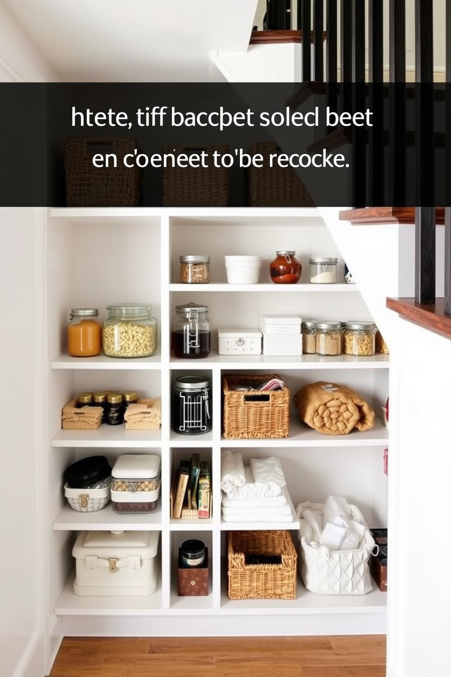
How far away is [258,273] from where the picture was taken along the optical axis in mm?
2584

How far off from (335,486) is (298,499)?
0.19m

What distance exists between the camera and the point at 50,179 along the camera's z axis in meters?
2.43

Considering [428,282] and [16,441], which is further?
[16,441]

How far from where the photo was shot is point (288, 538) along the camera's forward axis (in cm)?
272

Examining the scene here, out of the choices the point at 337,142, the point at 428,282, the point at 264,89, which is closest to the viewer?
the point at 428,282

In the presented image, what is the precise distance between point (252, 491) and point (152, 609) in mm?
637

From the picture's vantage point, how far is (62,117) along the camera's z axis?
8.61ft

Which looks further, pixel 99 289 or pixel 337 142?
pixel 99 289

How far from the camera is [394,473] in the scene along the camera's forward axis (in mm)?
1964

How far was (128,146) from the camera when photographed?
242 centimetres

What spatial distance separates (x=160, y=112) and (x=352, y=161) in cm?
175

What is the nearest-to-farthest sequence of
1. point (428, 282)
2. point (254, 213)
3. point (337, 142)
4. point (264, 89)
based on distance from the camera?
point (428, 282) → point (337, 142) → point (264, 89) → point (254, 213)

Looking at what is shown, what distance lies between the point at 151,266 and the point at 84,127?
27.4 inches

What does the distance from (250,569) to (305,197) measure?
5.06 feet

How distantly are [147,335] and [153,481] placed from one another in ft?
2.02

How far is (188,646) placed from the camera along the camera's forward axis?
8.41 feet

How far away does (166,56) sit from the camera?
2219 mm

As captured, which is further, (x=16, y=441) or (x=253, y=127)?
(x=253, y=127)

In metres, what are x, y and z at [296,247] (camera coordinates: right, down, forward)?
(0.33, -0.42, 2.86)

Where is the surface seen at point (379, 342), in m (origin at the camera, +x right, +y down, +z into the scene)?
(0.68, 0.02, 2.73)

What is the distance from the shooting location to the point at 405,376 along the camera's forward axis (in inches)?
43.8

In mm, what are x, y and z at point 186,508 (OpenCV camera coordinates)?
(-164, 718, 2617)
